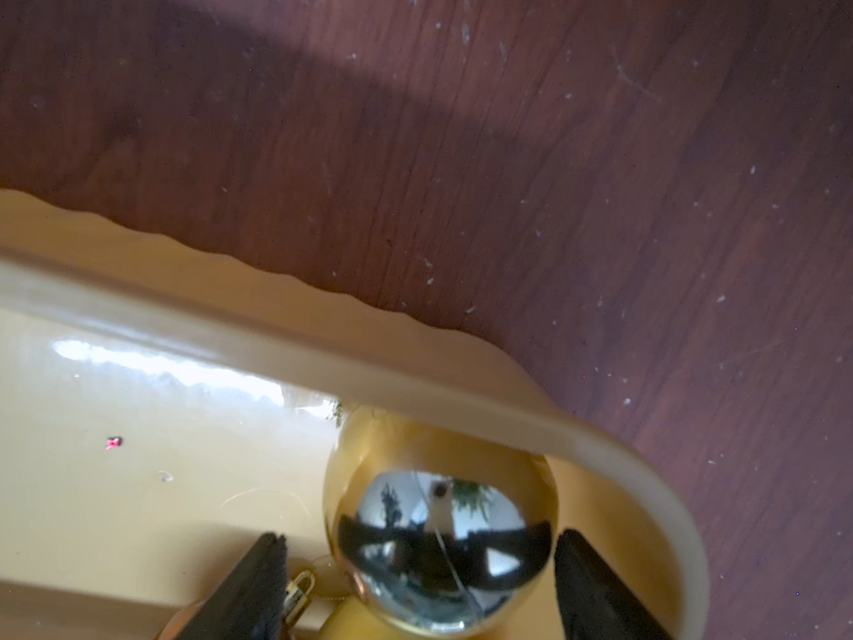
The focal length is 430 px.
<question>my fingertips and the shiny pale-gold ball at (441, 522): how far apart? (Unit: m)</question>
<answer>The shiny pale-gold ball at (441, 522) is 0.019m away.</answer>
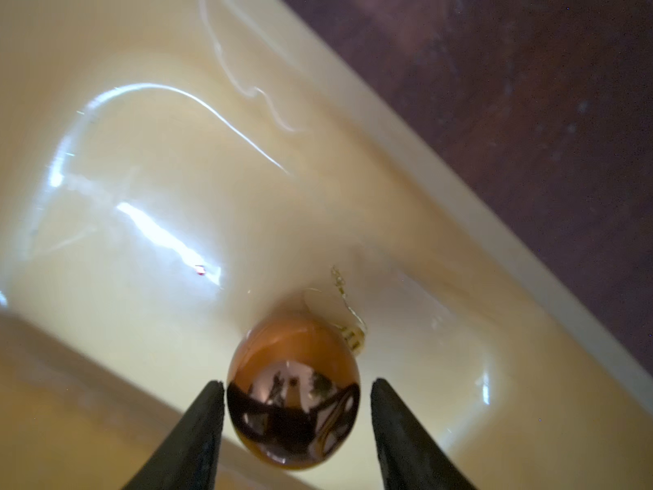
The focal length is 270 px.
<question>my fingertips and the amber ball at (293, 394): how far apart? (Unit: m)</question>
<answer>The amber ball at (293, 394) is 0.014m away.</answer>
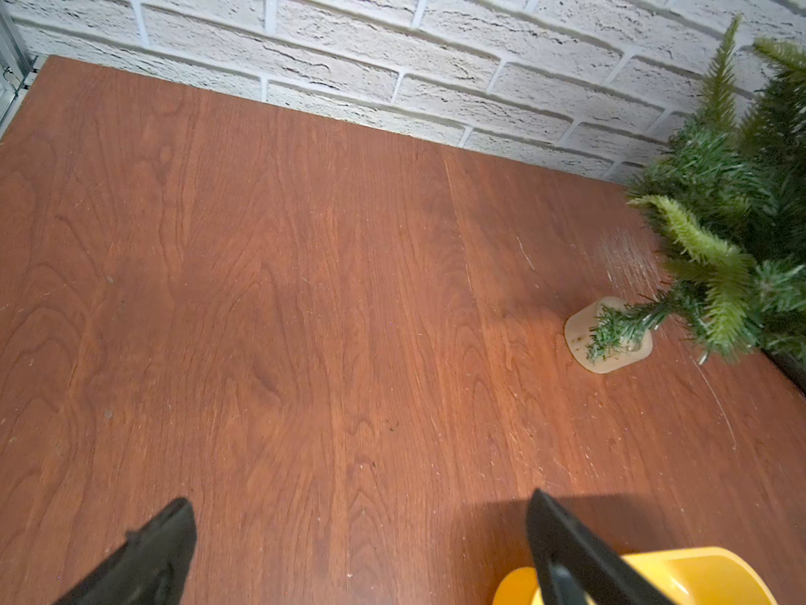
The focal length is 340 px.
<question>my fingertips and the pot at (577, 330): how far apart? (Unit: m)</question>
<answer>The pot at (577, 330) is 0.406m away.</answer>
